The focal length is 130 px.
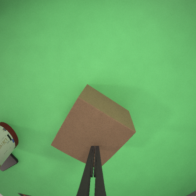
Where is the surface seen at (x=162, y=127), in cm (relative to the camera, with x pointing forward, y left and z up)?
(19.7, -11.2, -5.1)

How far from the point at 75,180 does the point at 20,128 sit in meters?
0.175

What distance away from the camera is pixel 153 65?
166mm

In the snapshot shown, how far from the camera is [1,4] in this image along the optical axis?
5.58 inches

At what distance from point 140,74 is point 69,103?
116mm

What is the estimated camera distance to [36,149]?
9.28 inches

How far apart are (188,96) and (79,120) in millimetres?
178

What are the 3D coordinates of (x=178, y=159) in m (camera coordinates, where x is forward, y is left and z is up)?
(0.222, -0.179, -0.138)

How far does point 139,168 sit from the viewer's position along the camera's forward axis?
0.766 ft

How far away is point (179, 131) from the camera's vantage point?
0.198 metres

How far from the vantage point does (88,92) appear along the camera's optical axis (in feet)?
0.509

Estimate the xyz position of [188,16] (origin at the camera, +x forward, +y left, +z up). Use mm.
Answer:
(133, -138, 129)

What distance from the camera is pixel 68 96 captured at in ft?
0.626

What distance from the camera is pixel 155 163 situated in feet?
0.746

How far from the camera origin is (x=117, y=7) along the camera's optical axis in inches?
5.63

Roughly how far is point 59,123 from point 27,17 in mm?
186
